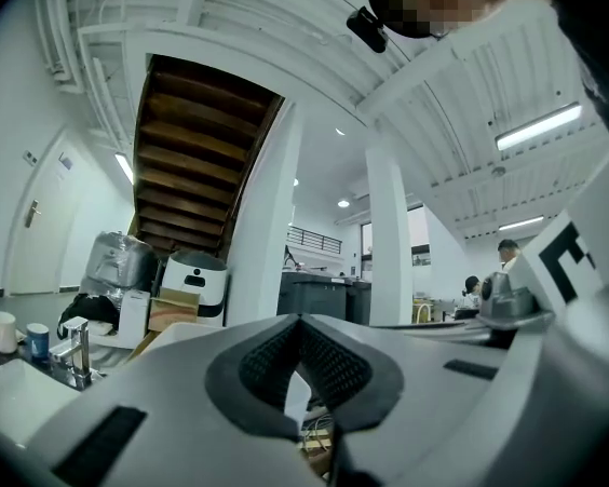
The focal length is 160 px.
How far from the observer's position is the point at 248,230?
133.0 centimetres

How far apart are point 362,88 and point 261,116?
97.4 cm

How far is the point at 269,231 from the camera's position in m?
0.823

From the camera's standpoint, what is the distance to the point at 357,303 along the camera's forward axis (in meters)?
1.442

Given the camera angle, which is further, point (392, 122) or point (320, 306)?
point (392, 122)

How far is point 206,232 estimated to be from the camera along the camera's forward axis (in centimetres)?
200.5

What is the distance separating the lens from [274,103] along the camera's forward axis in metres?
1.157

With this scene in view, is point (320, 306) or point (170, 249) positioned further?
point (170, 249)

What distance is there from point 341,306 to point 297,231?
17.863ft

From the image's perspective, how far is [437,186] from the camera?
2.188 meters

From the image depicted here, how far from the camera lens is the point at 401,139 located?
1566 millimetres

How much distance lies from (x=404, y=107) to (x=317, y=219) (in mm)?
6119

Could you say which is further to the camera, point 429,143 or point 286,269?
point 429,143

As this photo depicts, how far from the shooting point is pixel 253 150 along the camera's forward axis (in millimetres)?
1450

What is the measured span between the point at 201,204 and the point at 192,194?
161 millimetres

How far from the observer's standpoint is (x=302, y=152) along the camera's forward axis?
4486 millimetres

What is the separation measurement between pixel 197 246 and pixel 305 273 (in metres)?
1.916

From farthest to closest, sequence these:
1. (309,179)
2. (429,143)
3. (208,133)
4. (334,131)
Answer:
(309,179), (334,131), (429,143), (208,133)

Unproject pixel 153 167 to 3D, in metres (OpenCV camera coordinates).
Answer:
(-1.682, -0.826, 1.307)

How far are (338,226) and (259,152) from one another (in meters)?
6.466

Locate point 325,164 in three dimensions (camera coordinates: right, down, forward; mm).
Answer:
(696, -2556, 4935)

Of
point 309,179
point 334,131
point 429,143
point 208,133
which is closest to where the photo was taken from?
point 208,133

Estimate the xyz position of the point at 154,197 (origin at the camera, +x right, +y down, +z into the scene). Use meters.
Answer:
(-1.787, -0.535, 1.483)
